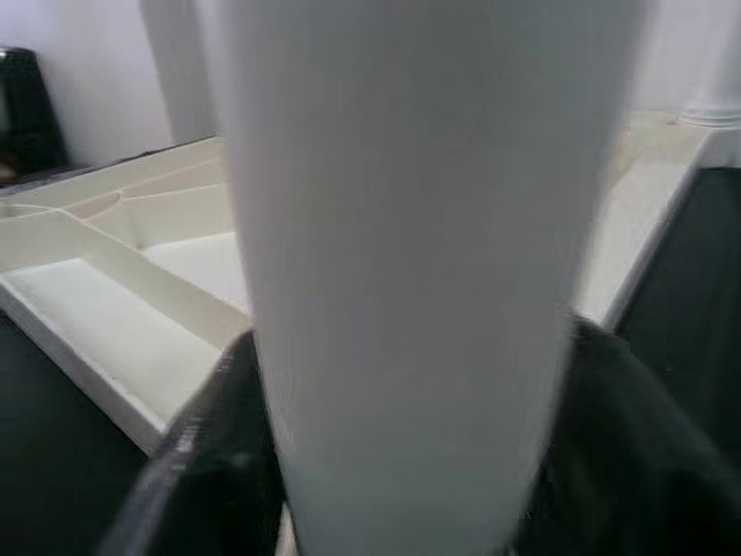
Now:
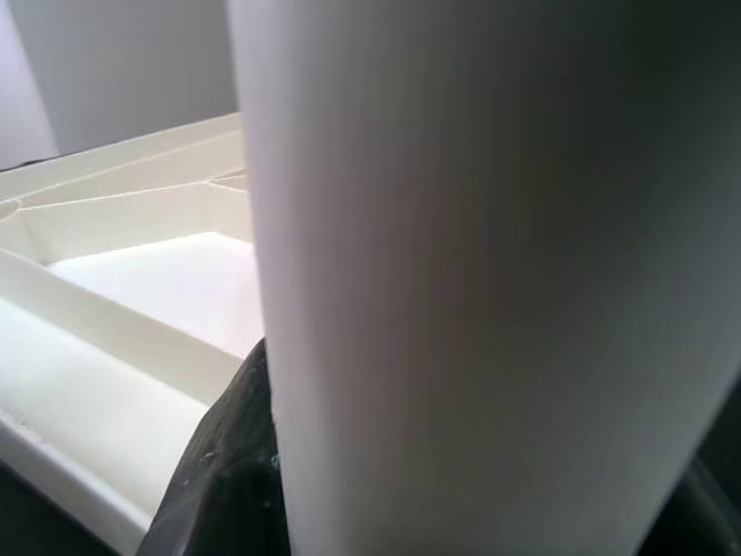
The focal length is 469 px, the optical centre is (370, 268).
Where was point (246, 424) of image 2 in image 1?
on the gripper
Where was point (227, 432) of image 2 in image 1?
on the gripper
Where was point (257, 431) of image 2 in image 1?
on the gripper
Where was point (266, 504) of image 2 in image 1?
on the gripper
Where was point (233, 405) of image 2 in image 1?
on the gripper
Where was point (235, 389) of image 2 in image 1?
on the gripper
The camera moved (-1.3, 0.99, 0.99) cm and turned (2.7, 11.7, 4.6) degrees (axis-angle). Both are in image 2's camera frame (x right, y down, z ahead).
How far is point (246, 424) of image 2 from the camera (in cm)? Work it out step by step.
In image 1: it moves with the camera, so can't triangulate
Depth ≈ 6.3 cm
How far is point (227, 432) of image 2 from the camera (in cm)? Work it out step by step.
In image 1: it moves with the camera, so can't triangulate
Depth ≈ 6.2 cm
